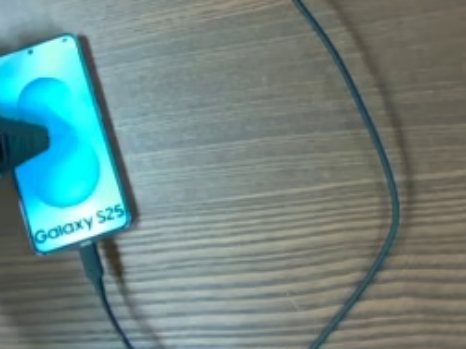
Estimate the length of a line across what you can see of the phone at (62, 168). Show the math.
True size ~ 14.2 cm
Endpoints: (28, 49), (84, 241)
Size in the image = sqrt((84 - 28)**2 + (241 - 49)**2) = 200 px
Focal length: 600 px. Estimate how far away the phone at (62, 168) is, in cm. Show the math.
Depth = focal length * true size / size in the image = 600 * 14.2 / 200 = 42.6 cm
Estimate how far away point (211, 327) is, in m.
0.39
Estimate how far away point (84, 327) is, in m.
0.42
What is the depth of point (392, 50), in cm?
36.3
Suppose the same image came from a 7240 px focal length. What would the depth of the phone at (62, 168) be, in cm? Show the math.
Depth = focal length * true size / size in the image = 7240 * 14.2 / 200 = 514.0 cm
